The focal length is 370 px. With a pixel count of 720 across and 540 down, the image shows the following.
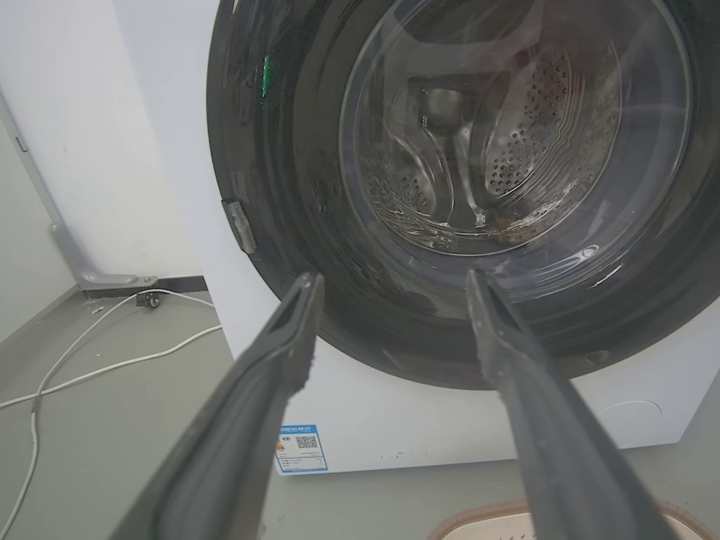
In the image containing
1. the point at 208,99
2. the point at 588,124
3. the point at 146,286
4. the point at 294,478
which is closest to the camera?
the point at 208,99

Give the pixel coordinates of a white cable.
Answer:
(113,367)

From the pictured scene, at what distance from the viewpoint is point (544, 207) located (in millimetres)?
385

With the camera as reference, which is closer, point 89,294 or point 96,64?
point 96,64

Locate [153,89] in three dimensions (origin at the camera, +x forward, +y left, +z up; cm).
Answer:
(30.3, 16.3, 14.3)

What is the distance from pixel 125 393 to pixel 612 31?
1.003m

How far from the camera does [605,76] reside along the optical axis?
0.301 metres

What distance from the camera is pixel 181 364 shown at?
877 mm

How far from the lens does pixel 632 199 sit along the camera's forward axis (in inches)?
13.35

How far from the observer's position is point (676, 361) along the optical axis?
1.361 feet

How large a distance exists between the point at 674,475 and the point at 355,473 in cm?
48.3

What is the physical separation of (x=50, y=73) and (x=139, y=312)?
24.10 inches

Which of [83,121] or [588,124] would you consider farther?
[83,121]

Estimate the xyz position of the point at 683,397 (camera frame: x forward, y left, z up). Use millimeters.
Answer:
(451, -440, -177)

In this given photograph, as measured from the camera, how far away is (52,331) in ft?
3.460

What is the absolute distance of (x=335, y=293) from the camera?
34.8 cm

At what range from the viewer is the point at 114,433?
0.738 meters
